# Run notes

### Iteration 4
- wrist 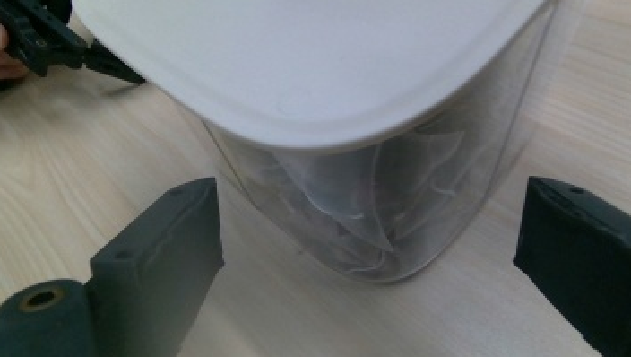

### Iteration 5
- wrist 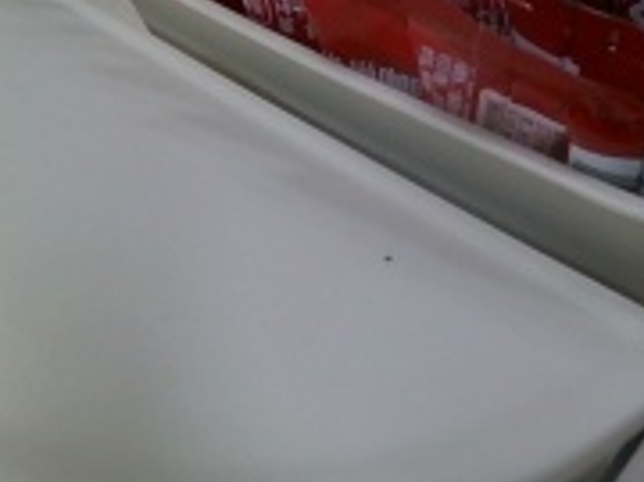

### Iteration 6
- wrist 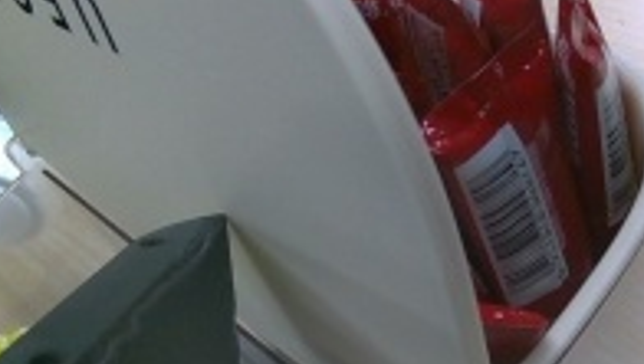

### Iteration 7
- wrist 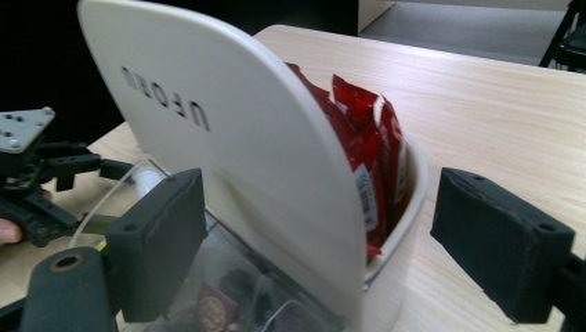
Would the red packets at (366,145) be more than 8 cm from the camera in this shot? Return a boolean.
true
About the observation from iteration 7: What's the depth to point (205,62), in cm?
It's roughly 7.6 cm from the lens.
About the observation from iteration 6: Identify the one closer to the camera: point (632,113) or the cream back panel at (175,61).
The closer one is the cream back panel at (175,61).
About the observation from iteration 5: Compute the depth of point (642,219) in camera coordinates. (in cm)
9.0 cm or so.
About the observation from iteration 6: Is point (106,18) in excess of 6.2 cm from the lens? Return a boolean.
true
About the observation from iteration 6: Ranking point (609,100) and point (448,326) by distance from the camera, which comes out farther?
Point (609,100) is further.
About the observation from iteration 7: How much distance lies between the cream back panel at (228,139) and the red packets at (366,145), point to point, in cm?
Around 5.0 cm.
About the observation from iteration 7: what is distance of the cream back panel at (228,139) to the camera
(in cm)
Maybe 8.9 cm.
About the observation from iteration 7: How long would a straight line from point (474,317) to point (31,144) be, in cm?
About 36.5 cm apart.
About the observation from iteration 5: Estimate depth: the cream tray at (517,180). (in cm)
Its depth is about 10.4 cm.
